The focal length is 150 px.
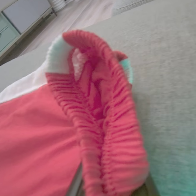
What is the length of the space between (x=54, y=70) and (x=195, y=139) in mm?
102

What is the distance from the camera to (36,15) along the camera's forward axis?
2456 mm

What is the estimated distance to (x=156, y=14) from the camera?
192 mm

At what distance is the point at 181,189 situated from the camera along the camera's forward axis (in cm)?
6.4

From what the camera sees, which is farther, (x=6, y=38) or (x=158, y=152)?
(x=6, y=38)

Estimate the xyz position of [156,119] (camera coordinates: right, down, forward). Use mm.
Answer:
(37, 13, 92)

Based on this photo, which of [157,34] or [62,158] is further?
[157,34]

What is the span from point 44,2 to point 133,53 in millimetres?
3020

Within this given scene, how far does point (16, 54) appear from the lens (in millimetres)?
2221

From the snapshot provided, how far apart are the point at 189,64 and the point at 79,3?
2.96 metres

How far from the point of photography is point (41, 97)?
14.2 centimetres

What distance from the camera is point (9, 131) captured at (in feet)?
0.46

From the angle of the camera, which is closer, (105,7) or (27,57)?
(27,57)

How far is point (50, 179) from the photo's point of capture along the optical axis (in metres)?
0.09

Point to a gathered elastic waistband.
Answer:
(101, 111)

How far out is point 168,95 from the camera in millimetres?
98

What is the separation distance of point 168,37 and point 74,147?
0.13m

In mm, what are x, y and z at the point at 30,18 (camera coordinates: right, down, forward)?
(-959, -1143, 2352)
